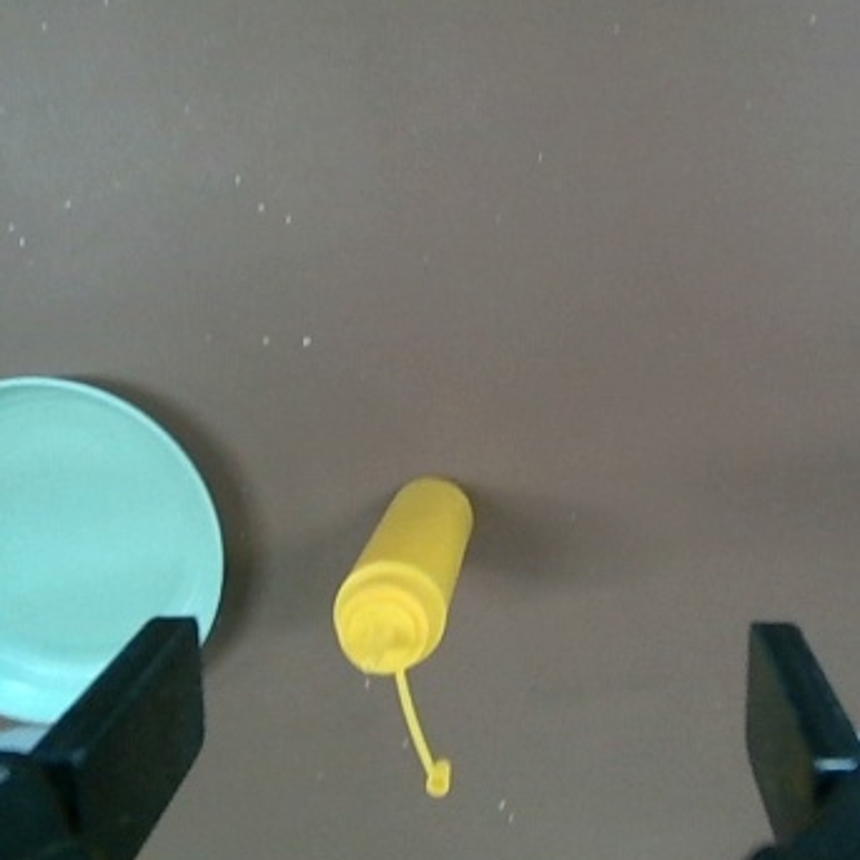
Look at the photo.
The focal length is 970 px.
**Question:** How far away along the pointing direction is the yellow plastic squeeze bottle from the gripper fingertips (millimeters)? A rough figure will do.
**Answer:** 229 mm forward.

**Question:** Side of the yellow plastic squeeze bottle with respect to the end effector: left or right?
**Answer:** That's left.

